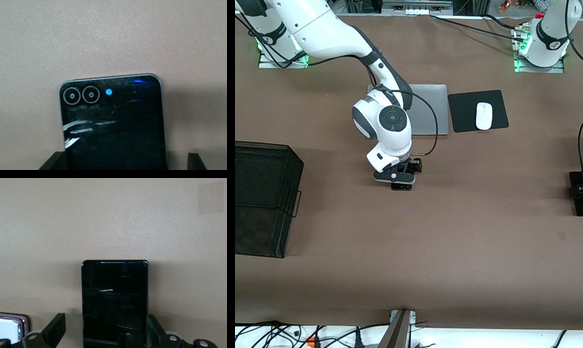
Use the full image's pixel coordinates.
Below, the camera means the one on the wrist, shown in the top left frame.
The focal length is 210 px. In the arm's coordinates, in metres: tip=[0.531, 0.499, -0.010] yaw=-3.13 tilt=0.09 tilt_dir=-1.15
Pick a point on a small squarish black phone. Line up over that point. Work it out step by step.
Small squarish black phone: at (113, 132)
Spot straight below the gripper: (129, 158)
Offset right in the picture: about -0.010 m
Offset up in the picture: about 0.025 m
Picture right, in the arm's axes = (cos(yaw), sin(yaw)) = (cos(-3.13), sin(-3.13)) = (-1.000, -0.012)
Picture up, in the arm's axes = (-sin(yaw), cos(yaw)) = (0.012, -1.000)
Move = offset right * picture right + offset up * picture up = -0.010 * (-1.000, -0.012) + 0.025 * (0.012, -1.000) = (0.010, -0.025) m
Goal = tip + move = (0.531, 0.499) + (0.010, -0.025) = (0.541, 0.474) m
Length of the move = sqrt(0.010^2 + (-0.025)^2) = 0.027 m
Lined up to begin with (within 0.02 m)? 0.027 >= 0.02, so no
